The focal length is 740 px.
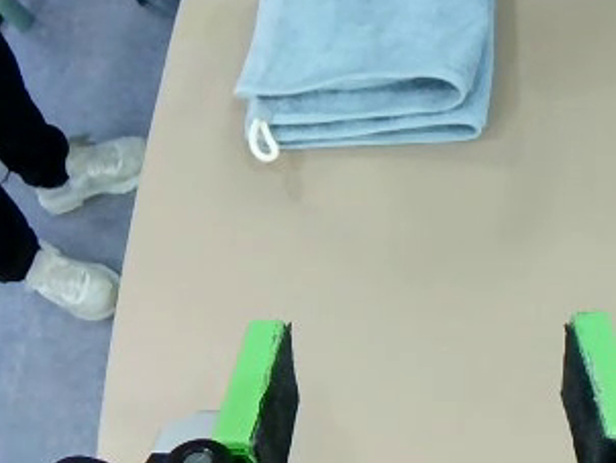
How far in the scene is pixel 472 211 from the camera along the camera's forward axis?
1.531 ft

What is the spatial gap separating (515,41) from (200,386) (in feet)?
1.05

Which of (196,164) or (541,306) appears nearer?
(541,306)

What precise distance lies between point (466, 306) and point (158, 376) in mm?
214

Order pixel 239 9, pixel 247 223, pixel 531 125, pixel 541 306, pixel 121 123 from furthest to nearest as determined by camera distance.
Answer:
1. pixel 121 123
2. pixel 239 9
3. pixel 247 223
4. pixel 531 125
5. pixel 541 306

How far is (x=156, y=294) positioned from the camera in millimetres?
519

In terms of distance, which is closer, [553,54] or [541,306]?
[541,306]

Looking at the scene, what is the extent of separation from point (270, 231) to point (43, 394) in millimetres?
1250

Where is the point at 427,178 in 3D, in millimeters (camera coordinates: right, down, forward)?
(78, -35, 483)

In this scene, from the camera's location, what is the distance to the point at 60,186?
62.68 inches

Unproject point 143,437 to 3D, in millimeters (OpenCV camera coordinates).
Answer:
(-115, 142, 491)

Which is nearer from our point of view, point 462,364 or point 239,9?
point 462,364

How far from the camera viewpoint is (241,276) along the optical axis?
50.4cm

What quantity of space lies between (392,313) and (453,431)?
0.275 feet

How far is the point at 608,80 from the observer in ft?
1.52

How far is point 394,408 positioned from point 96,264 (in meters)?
1.27

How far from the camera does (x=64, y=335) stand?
158.5 cm

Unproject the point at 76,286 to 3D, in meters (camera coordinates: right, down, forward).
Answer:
(-0.473, 0.117, 1.464)

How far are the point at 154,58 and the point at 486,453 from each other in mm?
1499

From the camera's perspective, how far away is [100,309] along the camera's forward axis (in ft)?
4.99

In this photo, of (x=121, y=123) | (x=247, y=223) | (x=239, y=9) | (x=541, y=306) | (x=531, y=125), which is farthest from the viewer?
(x=121, y=123)

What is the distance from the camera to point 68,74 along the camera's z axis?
180.3cm

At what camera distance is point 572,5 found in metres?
0.49
